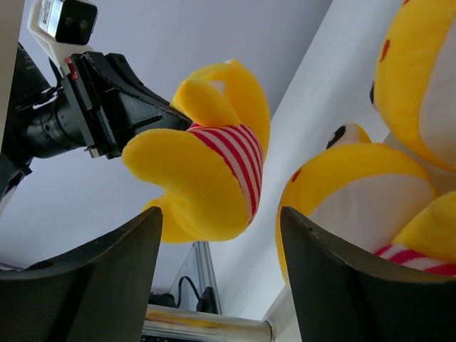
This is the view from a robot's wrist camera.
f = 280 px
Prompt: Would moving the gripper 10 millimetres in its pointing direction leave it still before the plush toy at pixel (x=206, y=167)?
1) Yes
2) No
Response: 1

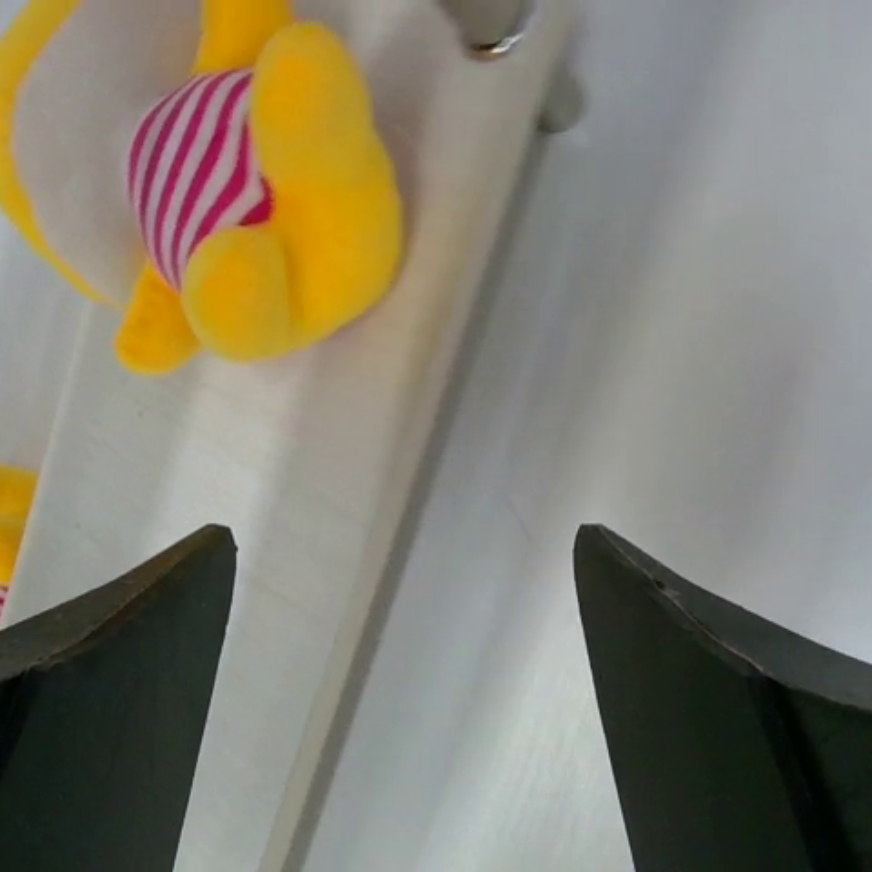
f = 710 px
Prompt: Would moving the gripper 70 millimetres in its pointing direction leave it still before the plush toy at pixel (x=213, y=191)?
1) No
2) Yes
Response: 2

